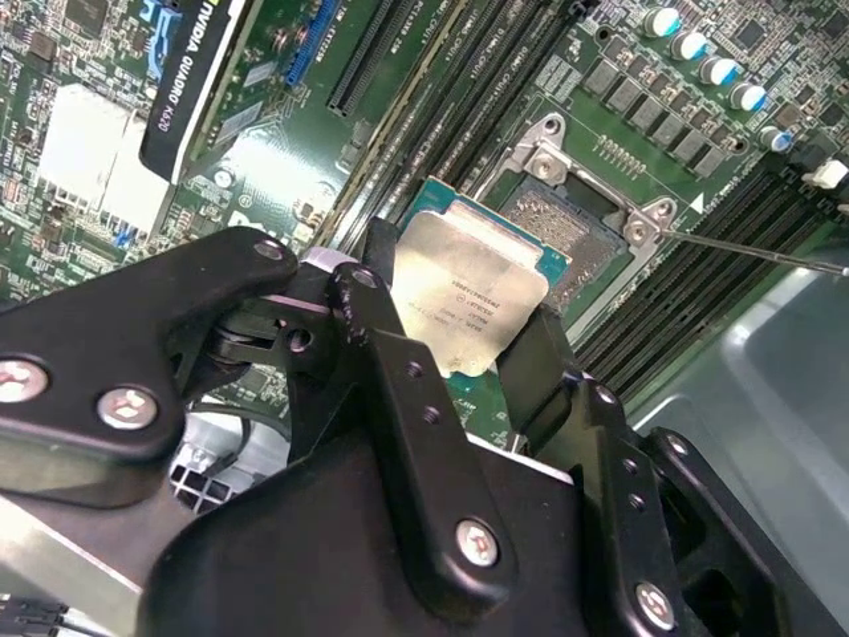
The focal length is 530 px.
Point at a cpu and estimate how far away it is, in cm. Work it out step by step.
Location: (466, 299)
Endpoints: (397, 248), (521, 325)
Apparent size = √((521 - 397)² + (325 - 248)²) = 146 px
Actual size ≈ 4.1 cm
Distance = focal length × actual size / apparent size = 530 × 4.1 / 146 = 14.9 cm
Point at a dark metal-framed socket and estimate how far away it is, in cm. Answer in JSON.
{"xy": [572, 220], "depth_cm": 20.8}
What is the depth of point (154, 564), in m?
0.06
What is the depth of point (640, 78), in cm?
18.2
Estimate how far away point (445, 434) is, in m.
0.07
